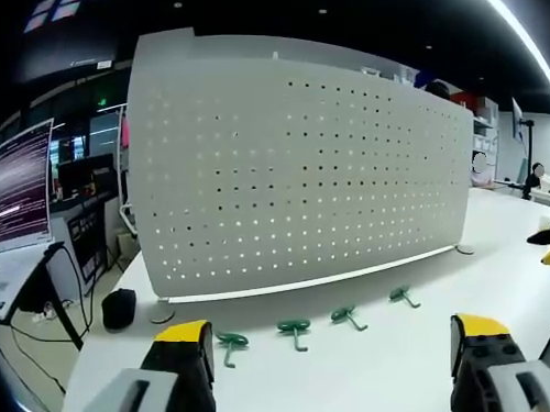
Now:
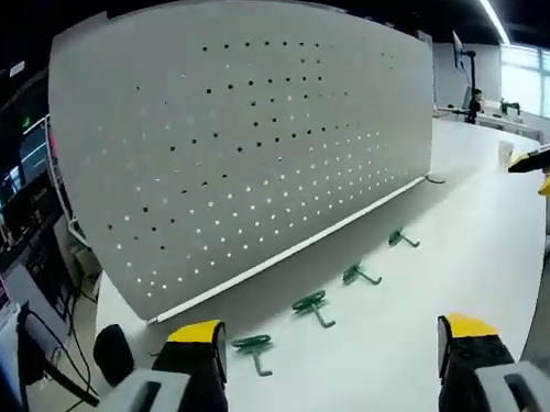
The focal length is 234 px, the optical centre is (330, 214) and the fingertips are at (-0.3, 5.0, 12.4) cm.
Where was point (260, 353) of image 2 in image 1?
[233, 350]
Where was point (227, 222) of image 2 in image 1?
[249, 242]
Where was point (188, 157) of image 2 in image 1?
[232, 182]
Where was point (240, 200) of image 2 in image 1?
[264, 227]
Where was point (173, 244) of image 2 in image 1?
[200, 245]
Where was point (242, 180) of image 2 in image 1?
[273, 211]
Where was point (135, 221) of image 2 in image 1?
[176, 217]
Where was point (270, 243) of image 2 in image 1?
[282, 271]
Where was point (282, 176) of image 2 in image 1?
[307, 216]
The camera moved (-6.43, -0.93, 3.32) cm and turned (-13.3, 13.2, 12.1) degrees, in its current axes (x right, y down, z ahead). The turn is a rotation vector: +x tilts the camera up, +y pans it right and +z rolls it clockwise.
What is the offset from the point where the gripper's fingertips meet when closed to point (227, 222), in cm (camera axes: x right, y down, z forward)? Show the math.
Match in image 1: (249, 242)
Lens distortion: too large to triangulate
Depth ≈ 27.3 cm
Right of the camera ≈ -12.9 cm
Down from the camera ≈ 1.0 cm
Offset = (right, down, depth) − fingertips = (-12.9, 1.0, 27.3) − (-0.3, 5.0, 12.4) = (-12.6, -4.0, 14.9) cm
Would the fingertips close on that exact spot? no
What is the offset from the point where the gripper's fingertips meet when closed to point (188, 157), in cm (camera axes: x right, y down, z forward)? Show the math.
Match in image 1: (232, 182)
Lens distortion: too large to triangulate
Depth ≈ 21.5 cm
Right of the camera ≈ -15.4 cm
Down from the camera ≈ -6.2 cm
Offset = (right, down, depth) − fingertips = (-15.4, -6.2, 21.5) − (-0.3, 5.0, 12.4) = (-15.1, -11.2, 9.1) cm
Would the fingertips close on that exact spot? no
